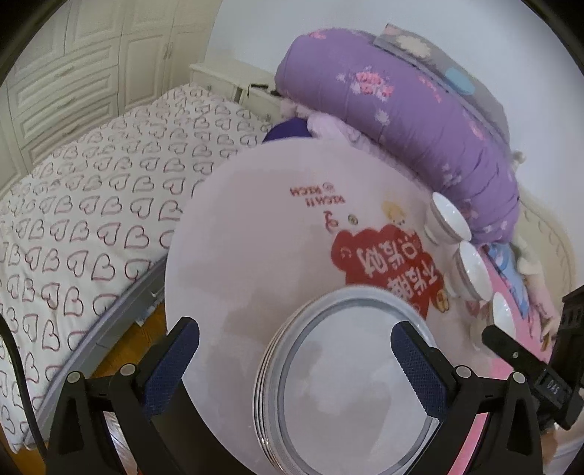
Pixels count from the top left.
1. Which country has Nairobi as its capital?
Kenya
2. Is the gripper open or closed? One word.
Open
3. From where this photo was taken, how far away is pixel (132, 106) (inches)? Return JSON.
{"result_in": 45.5}
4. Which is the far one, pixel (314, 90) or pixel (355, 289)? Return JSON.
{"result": "pixel (314, 90)"}
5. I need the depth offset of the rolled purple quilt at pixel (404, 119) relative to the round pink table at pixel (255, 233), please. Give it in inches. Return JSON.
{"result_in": 11.6}
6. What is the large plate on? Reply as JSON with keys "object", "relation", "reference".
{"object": "large plate", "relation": "on", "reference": "table"}
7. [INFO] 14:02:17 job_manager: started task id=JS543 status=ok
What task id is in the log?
JS543
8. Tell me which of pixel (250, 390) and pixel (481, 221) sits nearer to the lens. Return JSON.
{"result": "pixel (250, 390)"}
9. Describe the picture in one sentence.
A gripper with black pads is above a pale table with a flower pattern, which holds a large white plate and some white cups, with a rolled purple bundle and a patterned surface nearby.
